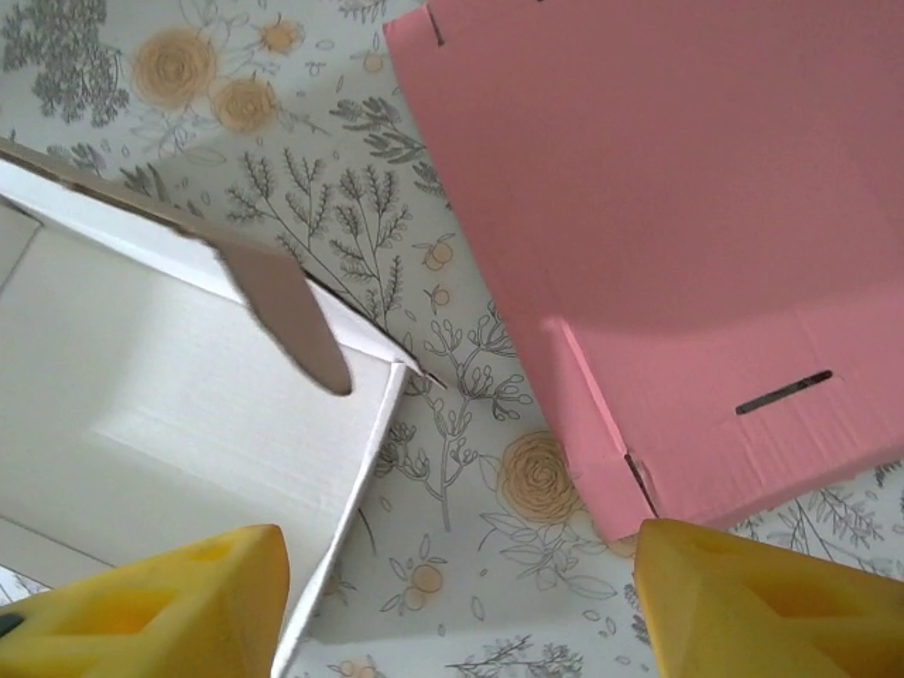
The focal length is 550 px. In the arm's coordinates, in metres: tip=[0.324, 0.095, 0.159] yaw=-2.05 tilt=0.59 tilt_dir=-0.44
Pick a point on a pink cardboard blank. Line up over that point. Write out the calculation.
Pink cardboard blank: at (673, 175)
Going straight down, the gripper lands at: (468, 472)
Gap right in the image ≈ 0.086 m
Gap up in the image ≈ 0.120 m
Image right, in the arm's axes = (cos(yaw), sin(yaw)) = (cos(-2.05), sin(-2.05)) = (-0.461, -0.887)
Image up, in the arm's axes = (-sin(yaw), cos(yaw)) = (0.887, -0.461)
Move = gap right × image right + gap up × image up = 0.086 × (-0.461, -0.887) + 0.120 × (0.887, -0.461) = (0.067, -0.132) m
New position = tip + move = (0.324, 0.095) + (0.067, -0.132) = (0.391, -0.037) m
Length of the move = √(0.067² + (-0.132)²) = 0.148 m
Lined up before the move (within 0.02 m)? 0.148 ≥ 0.02, so no
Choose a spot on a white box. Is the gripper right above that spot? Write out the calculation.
White box: at (161, 427)
Going straight down, the gripper lands at: (468, 472)
Gap right in the image ≈ -0.137 m
Gap up in the image ≈ 0.021 m
Image right, in the arm's axes = (cos(yaw), sin(yaw)) = (cos(-2.05), sin(-2.05)) = (-0.461, -0.887)
Image up, in the arm's axes = (-sin(yaw), cos(yaw)) = (0.887, -0.461)
Move = gap right × image right + gap up × image up = -0.137 × (-0.461, -0.887) + 0.021 × (0.887, -0.461) = (0.082, 0.112) m
New position = tip + move = (0.324, 0.095) + (0.082, 0.112) = (0.406, 0.207) m
Length of the move = √(0.082² + 0.112²) = 0.139 m
Lined up (within 0.02 m)? 0.139 ≥ 0.02, so no
